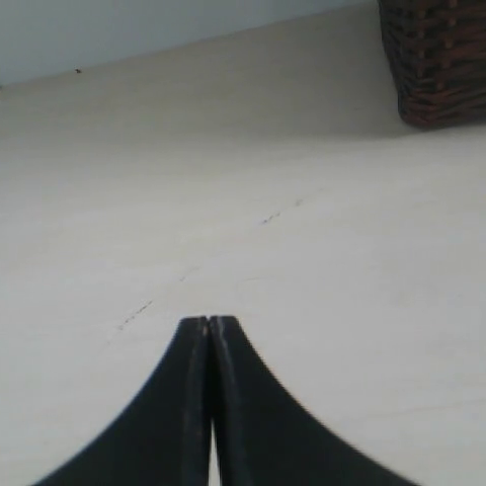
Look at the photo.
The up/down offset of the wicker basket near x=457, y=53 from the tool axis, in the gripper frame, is 0.06 meters up.
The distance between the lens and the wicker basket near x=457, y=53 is 0.35 meters.
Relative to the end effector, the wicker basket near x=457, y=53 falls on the right.
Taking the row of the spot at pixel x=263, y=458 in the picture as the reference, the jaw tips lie above it.
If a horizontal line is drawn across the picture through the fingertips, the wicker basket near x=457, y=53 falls above it.
